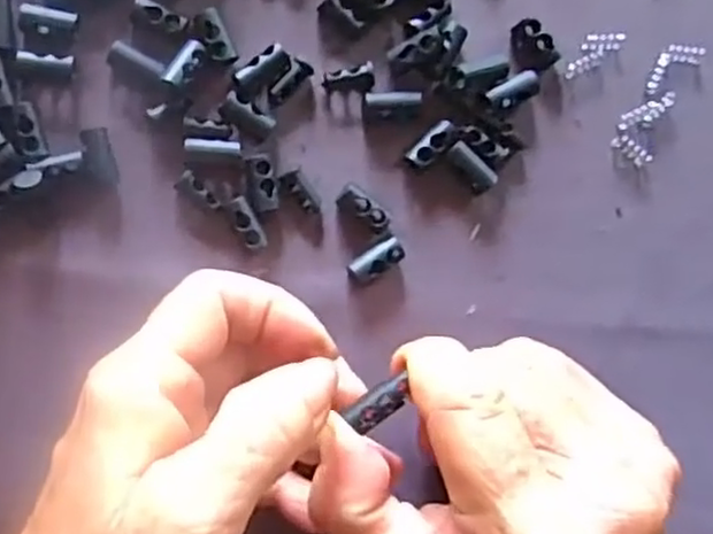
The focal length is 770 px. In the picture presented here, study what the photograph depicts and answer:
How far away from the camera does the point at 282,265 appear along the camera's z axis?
0.252 m

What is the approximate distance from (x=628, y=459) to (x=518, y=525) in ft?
0.129

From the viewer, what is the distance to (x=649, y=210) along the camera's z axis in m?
0.282

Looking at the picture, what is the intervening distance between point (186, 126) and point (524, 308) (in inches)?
5.00

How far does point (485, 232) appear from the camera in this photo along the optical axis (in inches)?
10.57

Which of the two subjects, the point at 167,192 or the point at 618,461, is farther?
the point at 167,192

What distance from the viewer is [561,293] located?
10.83 inches

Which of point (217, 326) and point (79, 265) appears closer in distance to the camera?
point (217, 326)

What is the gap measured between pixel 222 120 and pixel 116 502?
124mm

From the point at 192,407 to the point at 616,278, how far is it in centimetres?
15.4

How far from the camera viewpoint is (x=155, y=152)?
24.2cm

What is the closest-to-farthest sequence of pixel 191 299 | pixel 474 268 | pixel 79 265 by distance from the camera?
pixel 191 299 → pixel 79 265 → pixel 474 268

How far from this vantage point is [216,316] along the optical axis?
213mm

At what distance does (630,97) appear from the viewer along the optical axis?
27.8cm

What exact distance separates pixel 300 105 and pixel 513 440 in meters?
0.121

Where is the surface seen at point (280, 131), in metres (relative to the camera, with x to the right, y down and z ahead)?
(-0.026, -0.045, 0.252)

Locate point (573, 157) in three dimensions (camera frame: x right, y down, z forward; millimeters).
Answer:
(71, -37, 274)

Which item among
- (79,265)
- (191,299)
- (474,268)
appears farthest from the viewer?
(474,268)

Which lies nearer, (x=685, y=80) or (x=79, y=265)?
(x=79, y=265)

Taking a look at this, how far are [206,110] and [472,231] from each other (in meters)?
0.097

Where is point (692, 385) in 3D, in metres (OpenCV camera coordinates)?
(0.111, 0.039, 0.291)

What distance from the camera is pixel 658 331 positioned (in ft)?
0.935

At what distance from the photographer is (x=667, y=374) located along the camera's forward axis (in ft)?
0.939
